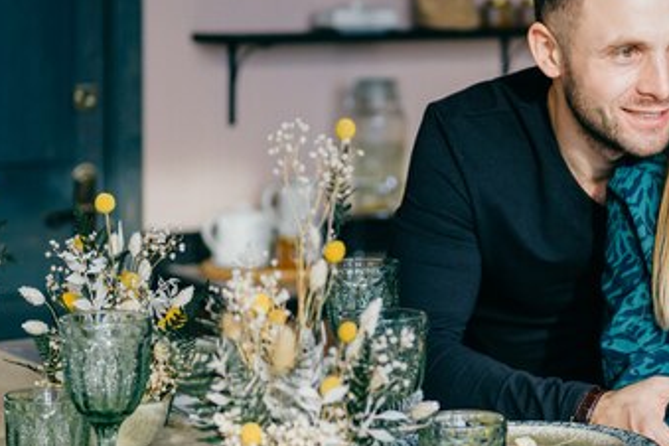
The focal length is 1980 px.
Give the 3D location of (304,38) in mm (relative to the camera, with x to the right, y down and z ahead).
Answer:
(-68, -424, 4556)

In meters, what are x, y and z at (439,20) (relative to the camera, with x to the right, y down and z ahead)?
(0.25, -0.49, 4.80)

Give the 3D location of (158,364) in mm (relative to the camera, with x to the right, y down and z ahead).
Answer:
(-200, 161, 2272)

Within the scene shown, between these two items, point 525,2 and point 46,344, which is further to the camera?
point 525,2

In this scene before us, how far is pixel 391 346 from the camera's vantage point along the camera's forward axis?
6.54ft

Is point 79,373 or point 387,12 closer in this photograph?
point 79,373

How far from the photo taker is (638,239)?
2541mm

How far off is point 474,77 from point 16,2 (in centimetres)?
121

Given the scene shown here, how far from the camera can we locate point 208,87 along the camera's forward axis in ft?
15.0

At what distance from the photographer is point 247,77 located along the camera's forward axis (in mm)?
4620

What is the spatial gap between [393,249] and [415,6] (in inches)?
85.3

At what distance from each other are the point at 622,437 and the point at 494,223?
24.9 inches

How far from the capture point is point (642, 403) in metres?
2.35

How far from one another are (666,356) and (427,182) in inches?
17.9

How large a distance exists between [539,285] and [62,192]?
196 centimetres

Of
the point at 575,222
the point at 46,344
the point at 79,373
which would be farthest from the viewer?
the point at 575,222

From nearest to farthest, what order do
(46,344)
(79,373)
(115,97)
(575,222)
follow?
(79,373) → (46,344) → (575,222) → (115,97)

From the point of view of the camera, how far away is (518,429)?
2180 mm

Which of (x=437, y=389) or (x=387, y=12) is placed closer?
(x=437, y=389)

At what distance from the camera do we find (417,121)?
4904mm

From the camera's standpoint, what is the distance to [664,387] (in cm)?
239

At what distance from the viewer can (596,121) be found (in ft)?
8.51

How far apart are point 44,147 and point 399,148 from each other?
85 centimetres
